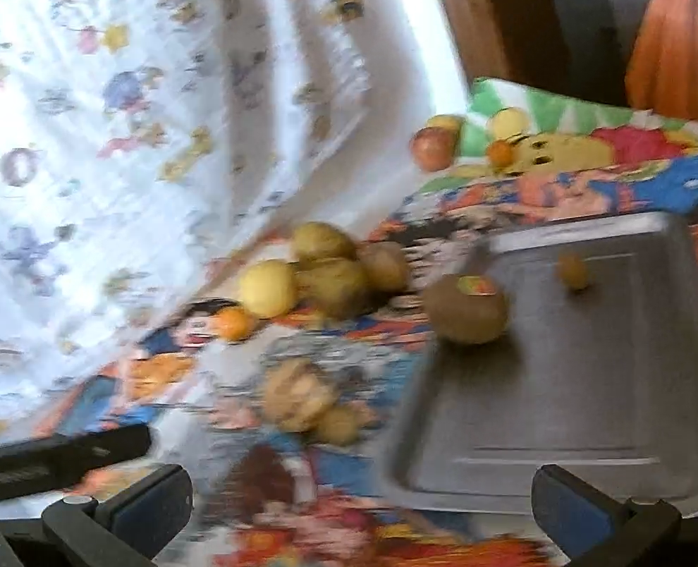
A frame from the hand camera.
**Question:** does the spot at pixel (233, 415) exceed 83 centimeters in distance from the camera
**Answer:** No.

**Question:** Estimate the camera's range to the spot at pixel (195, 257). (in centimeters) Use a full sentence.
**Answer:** Relative to the camera, the spot at pixel (195, 257) sits at a depth of 54.2 centimeters.

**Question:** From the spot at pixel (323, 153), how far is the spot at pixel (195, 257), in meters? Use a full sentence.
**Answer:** In the real scene, the spot at pixel (323, 153) and the spot at pixel (195, 257) are separated by 0.213 meters, point to point.

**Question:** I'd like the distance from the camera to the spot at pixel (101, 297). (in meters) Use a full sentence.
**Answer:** The distance from the camera to the spot at pixel (101, 297) is 0.472 meters.

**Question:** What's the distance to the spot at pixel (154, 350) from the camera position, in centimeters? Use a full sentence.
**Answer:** The spot at pixel (154, 350) is at a depth of 52.7 centimeters.

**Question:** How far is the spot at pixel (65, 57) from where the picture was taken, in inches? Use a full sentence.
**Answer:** Relative to the camera, the spot at pixel (65, 57) sits at a depth of 16.2 inches.

